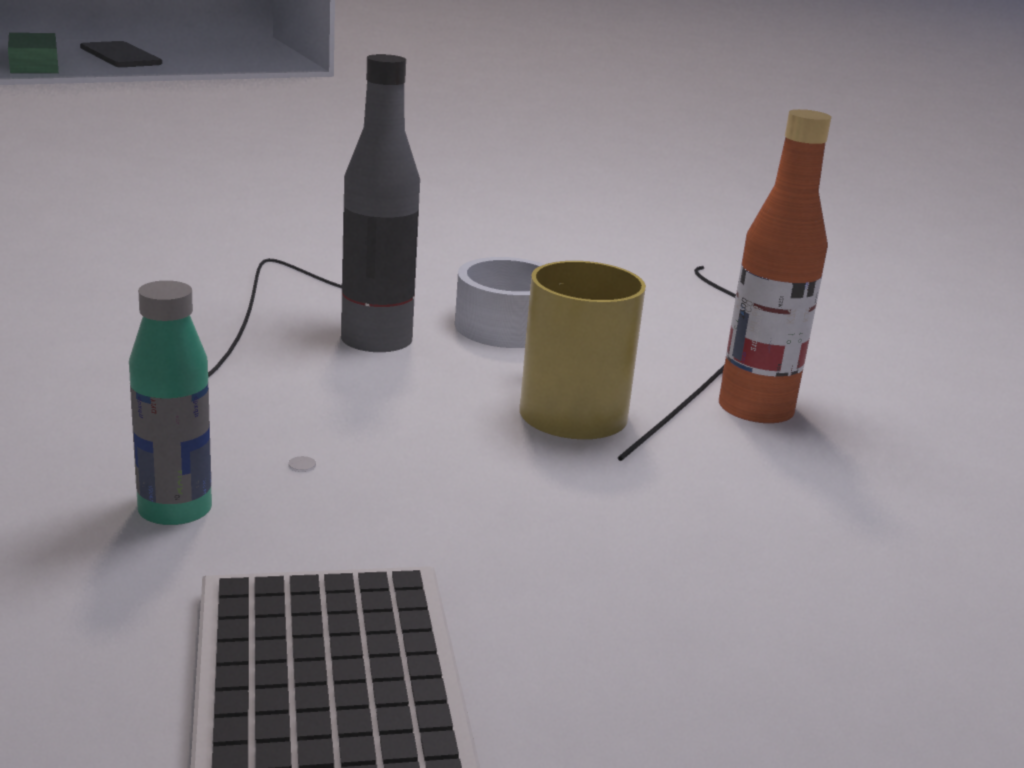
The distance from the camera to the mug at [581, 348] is 86.1 centimeters.
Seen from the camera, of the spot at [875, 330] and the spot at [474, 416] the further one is the spot at [875, 330].
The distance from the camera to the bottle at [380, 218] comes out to 95.3 centimeters.
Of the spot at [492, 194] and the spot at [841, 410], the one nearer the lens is the spot at [841, 410].
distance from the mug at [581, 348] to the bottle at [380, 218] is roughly 20.4 centimeters
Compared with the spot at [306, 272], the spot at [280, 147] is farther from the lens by 39.2 centimeters.
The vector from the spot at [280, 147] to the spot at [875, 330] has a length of 78.3 centimeters.
